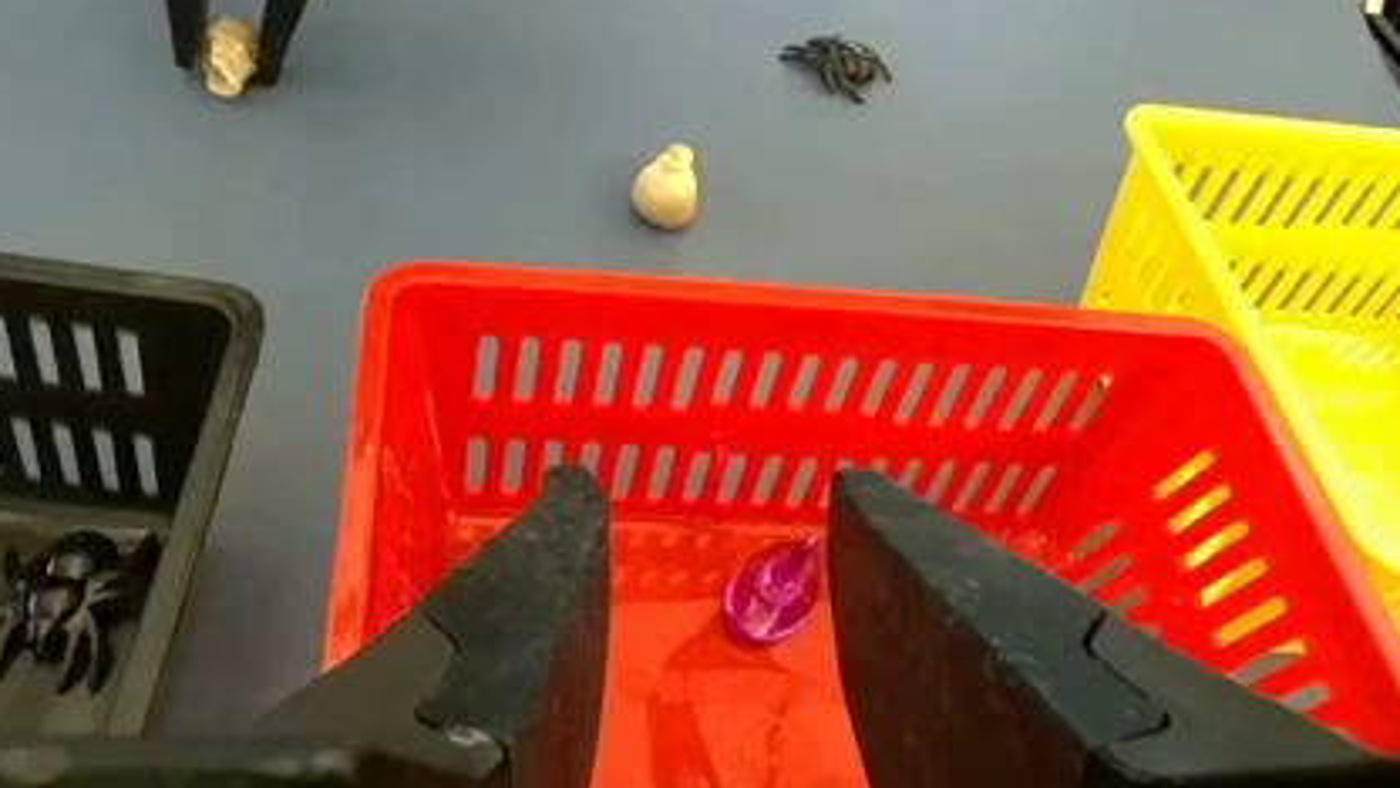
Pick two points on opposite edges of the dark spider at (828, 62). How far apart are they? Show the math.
Real size ≈ 3.0 cm
Edge pixels: (789, 47), (883, 83)
Apparent size = √((883 - 789)² + (83 - 47)²) = 101 px
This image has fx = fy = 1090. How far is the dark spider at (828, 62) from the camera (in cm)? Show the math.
Depth = focal length × real size / apparent size = 1090 × 3.0 / 101 = 32.4 cm
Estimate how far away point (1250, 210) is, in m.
0.252
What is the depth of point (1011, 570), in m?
0.080
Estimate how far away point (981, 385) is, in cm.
19.8
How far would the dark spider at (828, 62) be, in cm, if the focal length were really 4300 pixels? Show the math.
Depth = focal length × real size / apparent size = 4300 × 3.0 / 101 = 127.7 cm
